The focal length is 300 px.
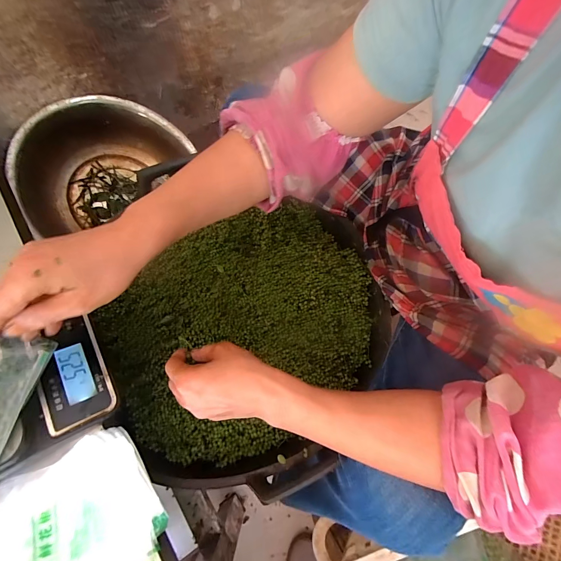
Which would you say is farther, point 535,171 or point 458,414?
point 458,414

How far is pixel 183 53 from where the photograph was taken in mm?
610

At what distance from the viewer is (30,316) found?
0.782ft

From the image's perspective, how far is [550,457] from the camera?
205mm

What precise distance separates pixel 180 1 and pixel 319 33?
14.68 inches

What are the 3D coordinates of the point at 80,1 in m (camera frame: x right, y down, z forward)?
(-0.308, -0.429, 0.465)

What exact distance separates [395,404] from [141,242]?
0.858ft

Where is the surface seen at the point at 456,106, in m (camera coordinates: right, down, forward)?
(0.122, -0.120, 0.209)

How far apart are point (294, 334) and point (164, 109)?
1.917ft

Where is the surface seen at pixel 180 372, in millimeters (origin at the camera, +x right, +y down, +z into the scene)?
(-96, 89, 292)

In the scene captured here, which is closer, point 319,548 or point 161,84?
point 319,548

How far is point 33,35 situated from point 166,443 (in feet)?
2.11

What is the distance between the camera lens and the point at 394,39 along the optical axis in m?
0.20

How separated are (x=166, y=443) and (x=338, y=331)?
302 mm

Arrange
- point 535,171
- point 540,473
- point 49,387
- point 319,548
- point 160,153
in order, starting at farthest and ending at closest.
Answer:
1. point 160,153
2. point 319,548
3. point 49,387
4. point 540,473
5. point 535,171

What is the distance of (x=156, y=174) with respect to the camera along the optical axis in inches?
18.64

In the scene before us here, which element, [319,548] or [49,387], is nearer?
[49,387]

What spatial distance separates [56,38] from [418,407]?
0.72 meters

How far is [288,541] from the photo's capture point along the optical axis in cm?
65.8

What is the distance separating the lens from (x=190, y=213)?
27.2 centimetres

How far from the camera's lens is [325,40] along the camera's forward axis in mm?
777

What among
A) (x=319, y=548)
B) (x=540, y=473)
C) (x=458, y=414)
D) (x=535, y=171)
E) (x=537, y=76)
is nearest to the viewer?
(x=537, y=76)

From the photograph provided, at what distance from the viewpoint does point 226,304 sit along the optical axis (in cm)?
52.7
